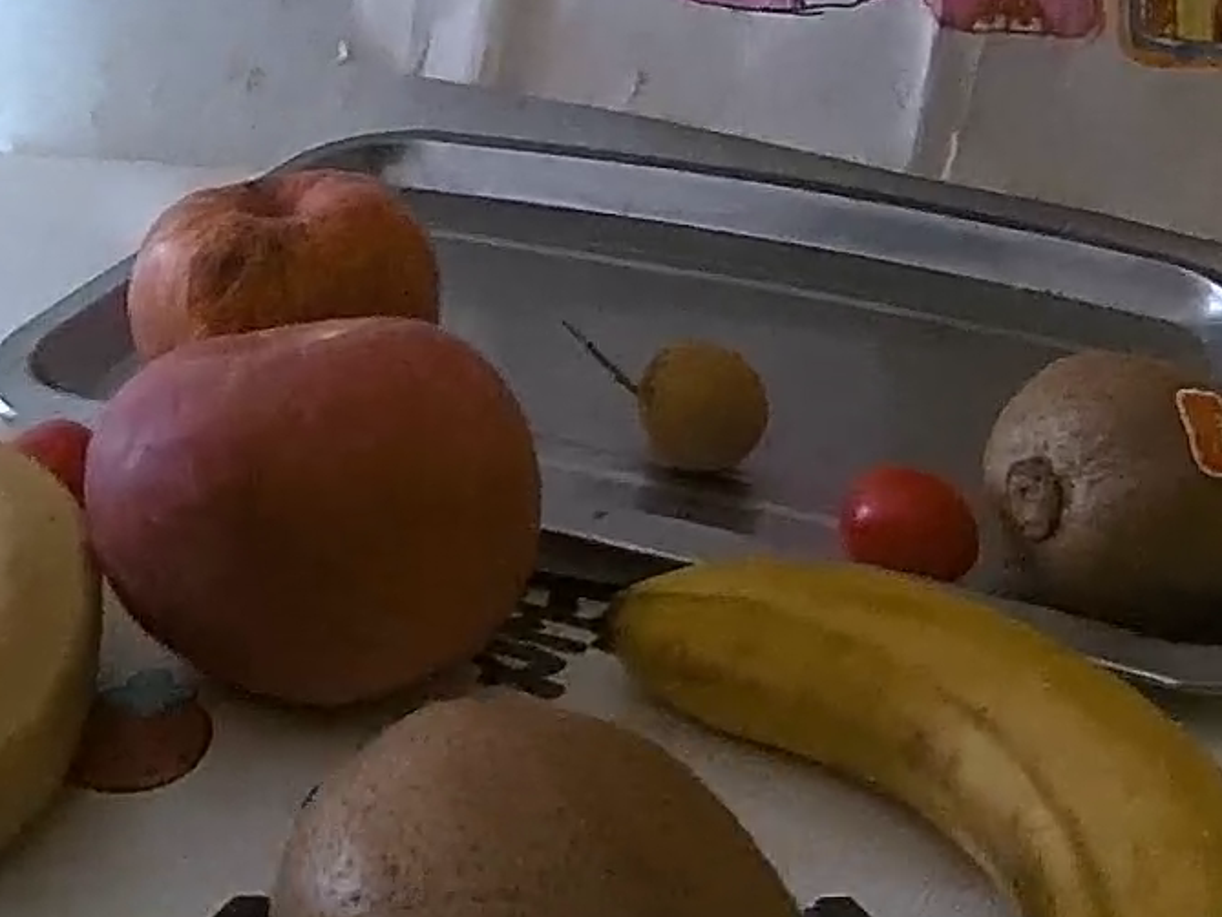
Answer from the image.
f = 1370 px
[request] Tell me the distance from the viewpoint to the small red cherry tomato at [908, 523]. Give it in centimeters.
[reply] 24.7 cm
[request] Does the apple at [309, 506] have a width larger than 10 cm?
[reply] No
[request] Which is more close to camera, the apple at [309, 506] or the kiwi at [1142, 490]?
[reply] The apple
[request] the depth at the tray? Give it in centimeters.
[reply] 36.8 cm
